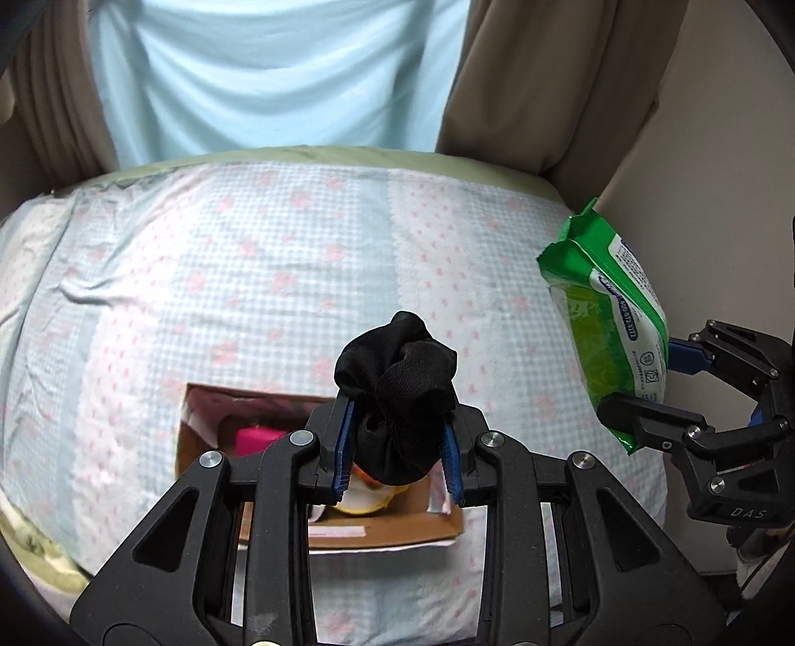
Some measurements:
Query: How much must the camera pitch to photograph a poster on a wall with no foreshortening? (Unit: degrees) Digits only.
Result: 62
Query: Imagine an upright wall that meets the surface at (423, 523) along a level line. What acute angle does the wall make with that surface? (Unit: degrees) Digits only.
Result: 10
